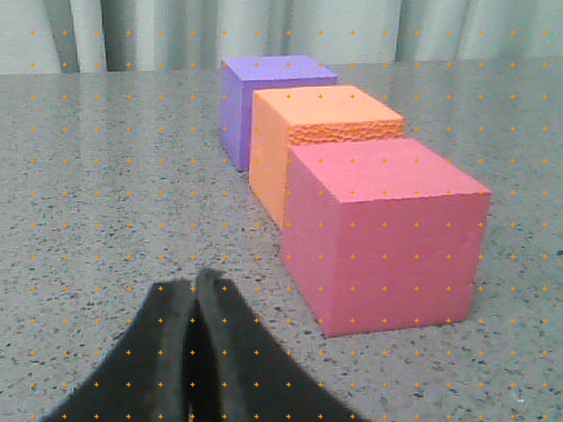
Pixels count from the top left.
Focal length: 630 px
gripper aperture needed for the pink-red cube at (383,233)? Somewhere near 8.3 cm.
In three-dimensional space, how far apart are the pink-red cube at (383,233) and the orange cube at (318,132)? About 8.2 cm apart.
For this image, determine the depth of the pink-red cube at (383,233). That's 23.6 cm.
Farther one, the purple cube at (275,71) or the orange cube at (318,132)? The purple cube sits farther back.
